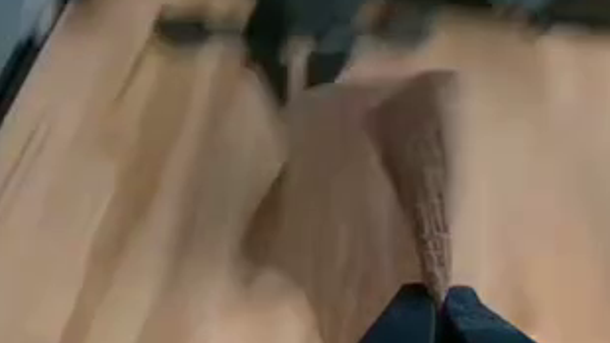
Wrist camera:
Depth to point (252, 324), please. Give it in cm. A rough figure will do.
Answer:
42cm
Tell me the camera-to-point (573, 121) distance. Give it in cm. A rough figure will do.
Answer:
55cm
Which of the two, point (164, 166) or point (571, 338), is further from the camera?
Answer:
point (164, 166)
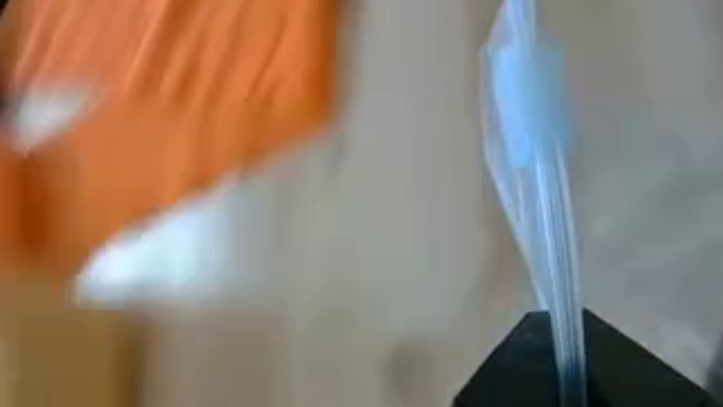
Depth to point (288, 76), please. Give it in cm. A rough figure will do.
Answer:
39cm
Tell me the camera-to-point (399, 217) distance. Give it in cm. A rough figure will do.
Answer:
34cm
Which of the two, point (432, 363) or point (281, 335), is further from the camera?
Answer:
point (281, 335)
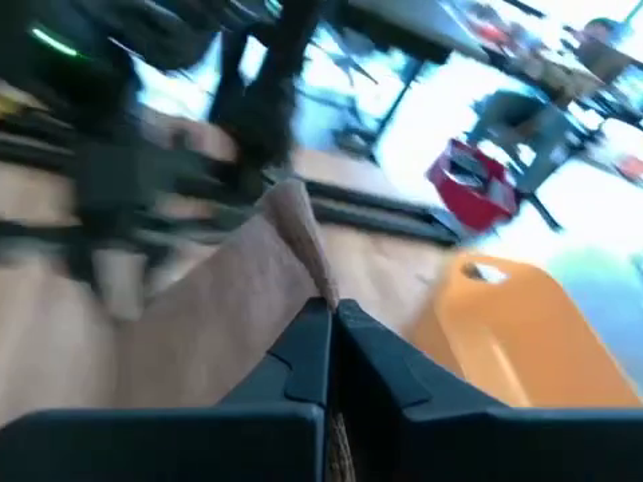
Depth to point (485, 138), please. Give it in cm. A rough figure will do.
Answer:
301cm
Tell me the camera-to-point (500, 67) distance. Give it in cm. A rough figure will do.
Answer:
208cm
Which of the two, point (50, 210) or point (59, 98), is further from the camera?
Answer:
point (50, 210)
